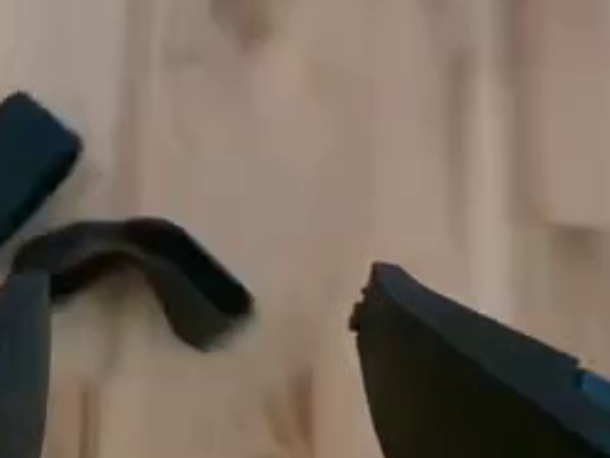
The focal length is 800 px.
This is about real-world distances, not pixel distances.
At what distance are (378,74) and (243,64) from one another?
33 mm

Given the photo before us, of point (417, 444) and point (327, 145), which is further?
point (327, 145)

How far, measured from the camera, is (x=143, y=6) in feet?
0.65

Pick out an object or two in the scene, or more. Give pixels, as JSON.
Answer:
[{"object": "crumpled black band", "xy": [138, 265]}]

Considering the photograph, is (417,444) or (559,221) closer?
(417,444)

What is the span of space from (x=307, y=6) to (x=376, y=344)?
123 millimetres

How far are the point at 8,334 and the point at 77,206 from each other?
0.11 m

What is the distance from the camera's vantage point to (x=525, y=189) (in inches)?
7.93

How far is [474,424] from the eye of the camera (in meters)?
0.08

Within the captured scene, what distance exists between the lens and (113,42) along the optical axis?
0.19m

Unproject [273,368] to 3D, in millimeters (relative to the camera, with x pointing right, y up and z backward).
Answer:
(-8, -31, -185)

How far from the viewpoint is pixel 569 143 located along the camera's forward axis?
20.5 cm

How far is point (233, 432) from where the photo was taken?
180 mm

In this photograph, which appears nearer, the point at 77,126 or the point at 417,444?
the point at 417,444

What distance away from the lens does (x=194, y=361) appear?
0.18 meters

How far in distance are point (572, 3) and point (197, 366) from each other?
130 millimetres

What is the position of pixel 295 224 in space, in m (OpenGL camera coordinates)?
(-0.003, 0.001, -0.192)

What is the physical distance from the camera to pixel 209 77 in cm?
19.6
